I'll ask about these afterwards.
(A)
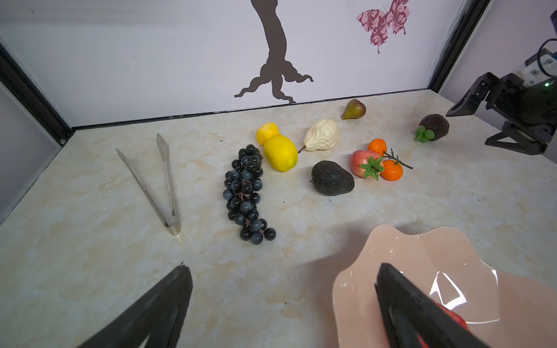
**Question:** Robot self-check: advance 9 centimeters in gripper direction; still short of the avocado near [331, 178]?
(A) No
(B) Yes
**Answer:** B

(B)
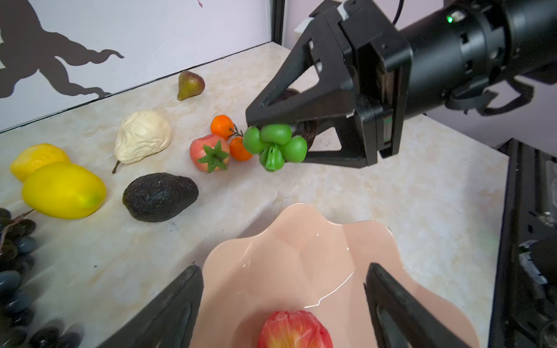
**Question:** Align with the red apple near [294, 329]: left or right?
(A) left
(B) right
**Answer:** B

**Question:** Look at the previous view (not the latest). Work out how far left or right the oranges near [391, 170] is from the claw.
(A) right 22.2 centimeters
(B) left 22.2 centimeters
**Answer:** A

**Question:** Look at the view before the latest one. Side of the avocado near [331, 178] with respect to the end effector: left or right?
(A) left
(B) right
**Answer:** B

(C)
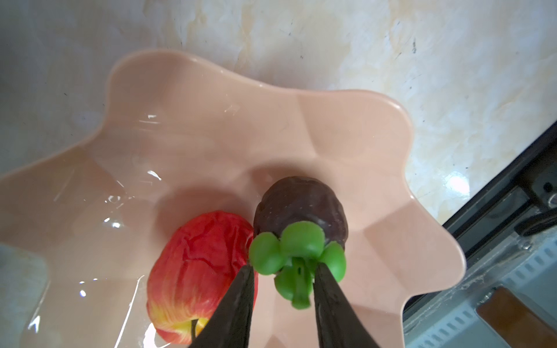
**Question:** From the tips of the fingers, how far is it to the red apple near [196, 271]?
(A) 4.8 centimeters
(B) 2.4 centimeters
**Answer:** A

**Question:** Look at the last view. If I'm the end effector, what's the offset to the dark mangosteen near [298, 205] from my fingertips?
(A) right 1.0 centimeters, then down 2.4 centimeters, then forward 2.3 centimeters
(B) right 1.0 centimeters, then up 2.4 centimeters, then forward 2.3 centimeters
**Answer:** B

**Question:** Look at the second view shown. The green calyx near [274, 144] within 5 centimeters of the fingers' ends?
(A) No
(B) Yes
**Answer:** A

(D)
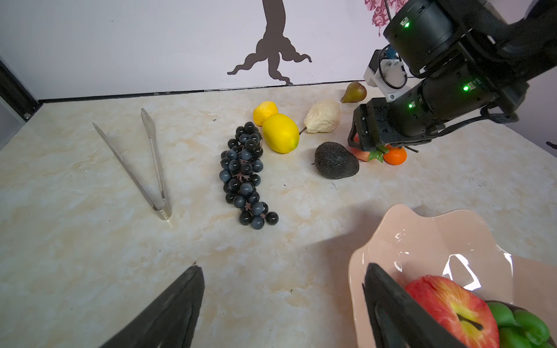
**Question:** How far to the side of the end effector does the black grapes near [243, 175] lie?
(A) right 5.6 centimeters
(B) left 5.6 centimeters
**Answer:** B

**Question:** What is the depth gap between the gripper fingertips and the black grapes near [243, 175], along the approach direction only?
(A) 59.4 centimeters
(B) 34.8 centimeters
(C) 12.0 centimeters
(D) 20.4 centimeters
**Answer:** D

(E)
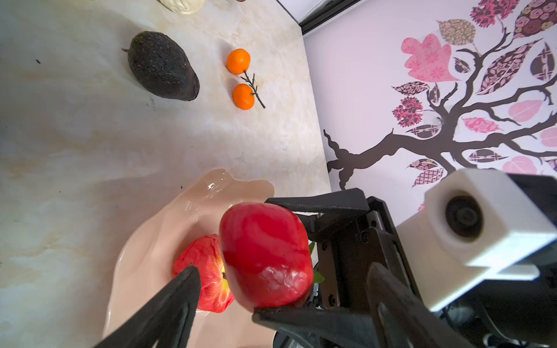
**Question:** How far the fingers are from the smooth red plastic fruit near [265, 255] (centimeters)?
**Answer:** 1.2 centimeters

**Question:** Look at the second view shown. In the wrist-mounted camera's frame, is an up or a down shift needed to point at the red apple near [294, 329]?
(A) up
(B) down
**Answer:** B

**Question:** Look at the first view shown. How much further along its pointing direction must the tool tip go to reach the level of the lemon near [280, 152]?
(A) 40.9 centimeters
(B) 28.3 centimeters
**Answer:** B

